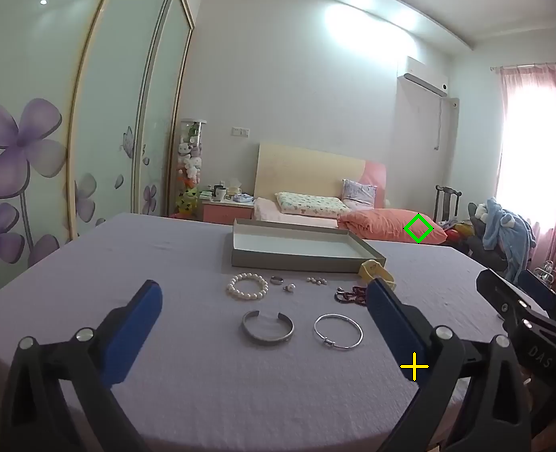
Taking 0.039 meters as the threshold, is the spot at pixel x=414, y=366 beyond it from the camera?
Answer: yes
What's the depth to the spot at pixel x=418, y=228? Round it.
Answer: 1.5 meters, roughly.
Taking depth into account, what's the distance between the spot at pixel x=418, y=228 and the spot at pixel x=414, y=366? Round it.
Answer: They're about 1.7 meters apart.
